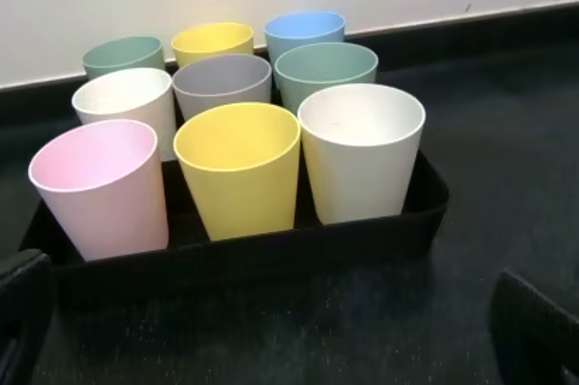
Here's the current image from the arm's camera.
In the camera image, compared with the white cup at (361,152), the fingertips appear lower.
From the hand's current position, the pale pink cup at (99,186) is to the left.
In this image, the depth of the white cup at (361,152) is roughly 0.240 m.
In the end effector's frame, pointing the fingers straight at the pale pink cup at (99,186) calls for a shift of 0.085 m left and 0.051 m down.
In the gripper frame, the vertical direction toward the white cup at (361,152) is down.
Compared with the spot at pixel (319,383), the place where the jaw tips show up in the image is higher.
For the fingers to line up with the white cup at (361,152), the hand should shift 0.050 m right.
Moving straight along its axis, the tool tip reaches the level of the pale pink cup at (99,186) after 0.128 m.
